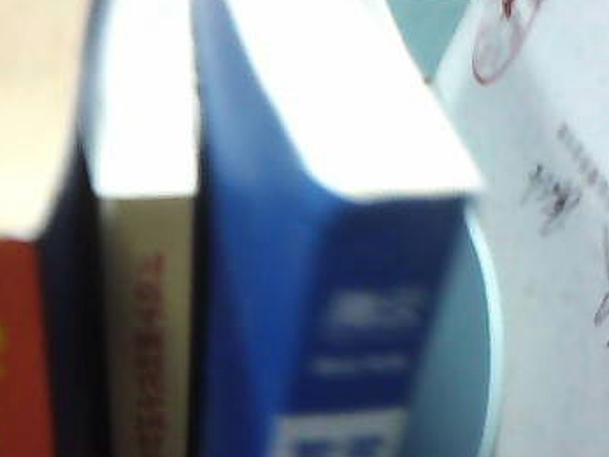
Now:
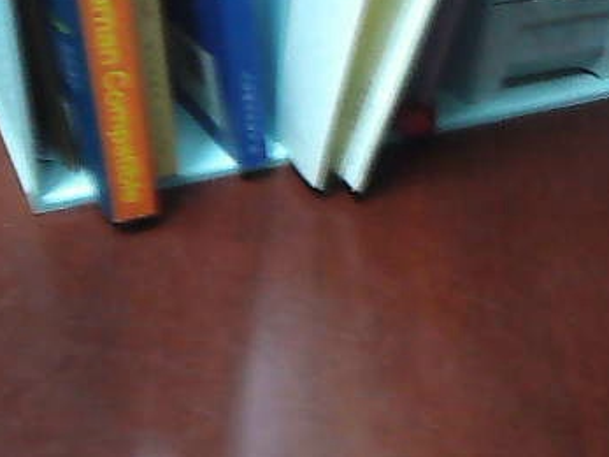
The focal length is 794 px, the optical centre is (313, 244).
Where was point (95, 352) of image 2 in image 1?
out of view
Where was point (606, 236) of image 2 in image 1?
out of view
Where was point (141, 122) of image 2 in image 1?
out of view
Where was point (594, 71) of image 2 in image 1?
out of view
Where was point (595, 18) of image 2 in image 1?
out of view
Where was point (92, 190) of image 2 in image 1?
out of view
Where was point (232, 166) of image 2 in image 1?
out of view
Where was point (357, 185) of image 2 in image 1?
out of view
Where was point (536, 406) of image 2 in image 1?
out of view
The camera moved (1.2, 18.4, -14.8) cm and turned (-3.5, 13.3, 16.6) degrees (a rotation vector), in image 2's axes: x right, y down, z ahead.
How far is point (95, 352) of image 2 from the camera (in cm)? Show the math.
In image 1: out of view, so can't triangulate
Depth by eye ≈ 29.1 cm
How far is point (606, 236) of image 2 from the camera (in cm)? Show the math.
In image 1: out of view, so can't triangulate
Depth by eye ≈ 36.9 cm
